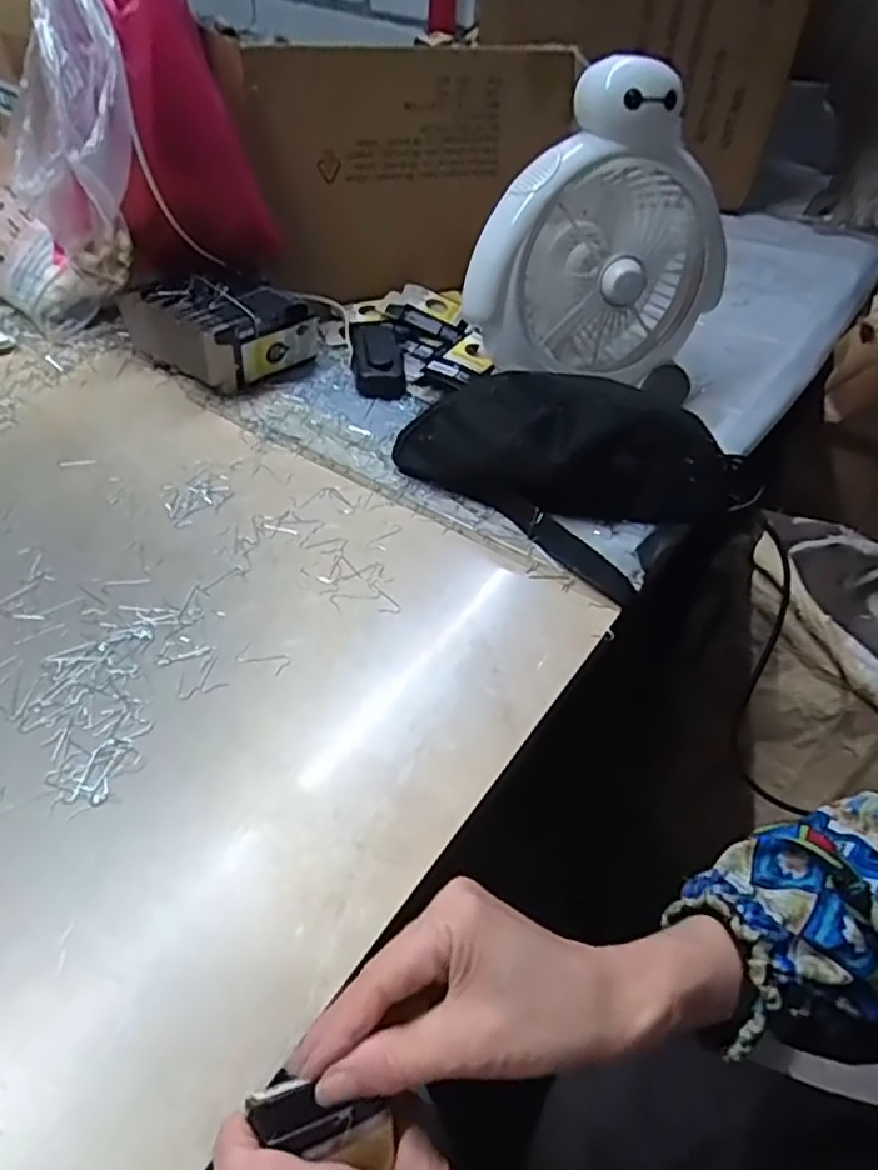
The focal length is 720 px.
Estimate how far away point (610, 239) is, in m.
0.606
